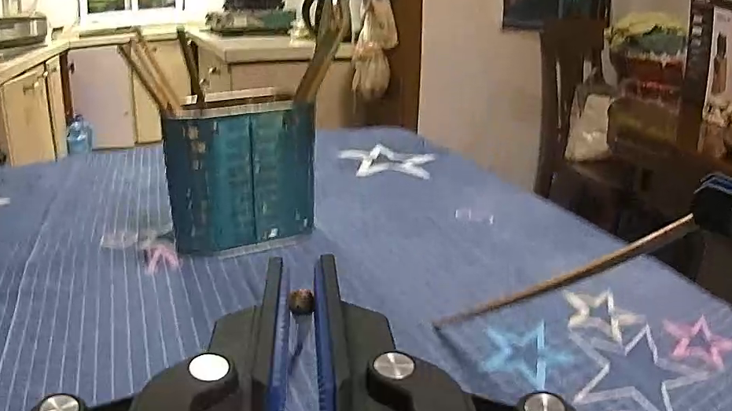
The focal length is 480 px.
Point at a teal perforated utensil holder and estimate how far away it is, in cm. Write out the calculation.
Location: (239, 181)
Edge pixels: (167, 185), (313, 172)
Span in the image = sqrt((313 - 167)**2 + (185 - 172)**2) = 147 px
Real span ~ 14.1 cm
Distance from the camera = focal length * real span / span in the image = 480 * 14.1 / 147 = 46.0 cm
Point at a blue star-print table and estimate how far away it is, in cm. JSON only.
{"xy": [25, 331], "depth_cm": 32.2}
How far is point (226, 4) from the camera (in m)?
2.470
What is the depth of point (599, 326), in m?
0.314
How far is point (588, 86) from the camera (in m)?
1.649
